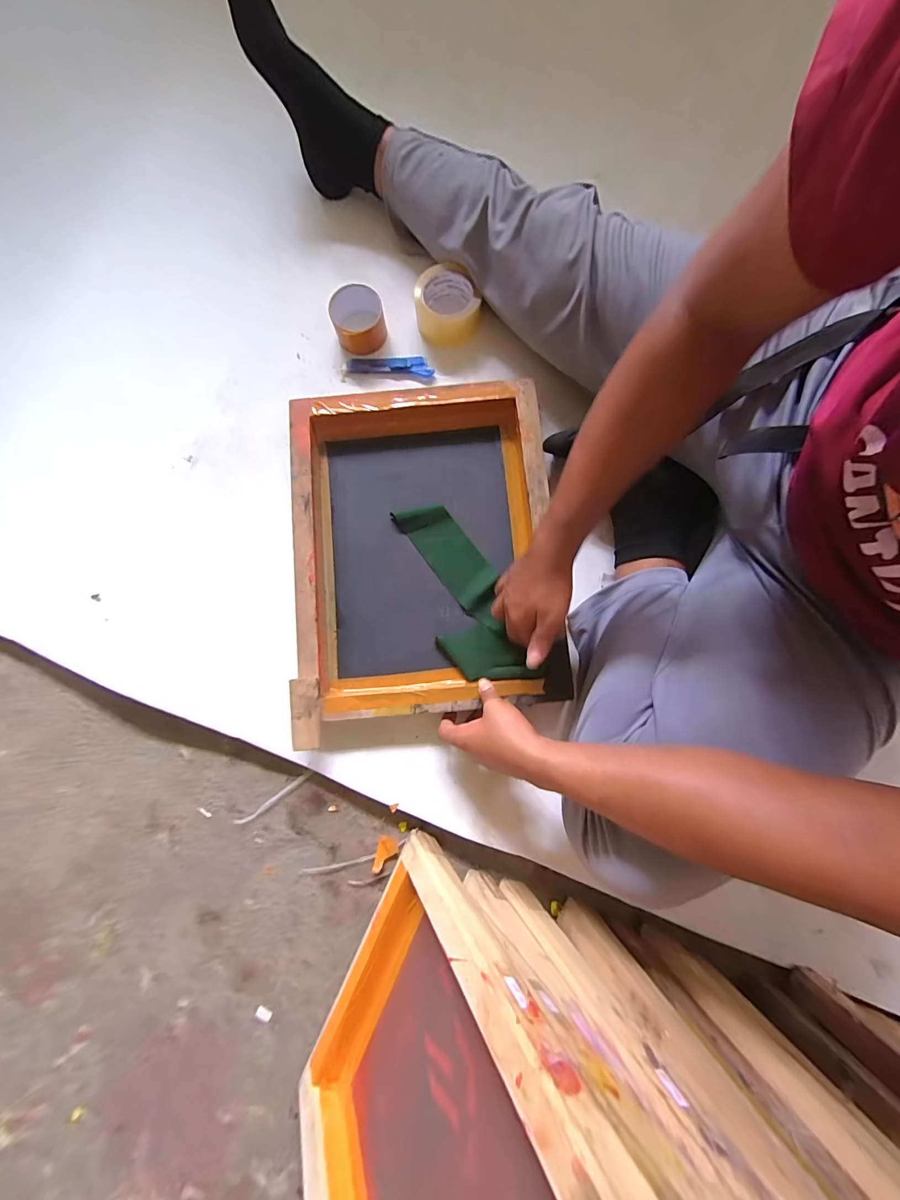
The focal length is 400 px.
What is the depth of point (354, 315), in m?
0.597
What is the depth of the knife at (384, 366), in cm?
63.0
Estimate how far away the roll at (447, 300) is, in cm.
61.7
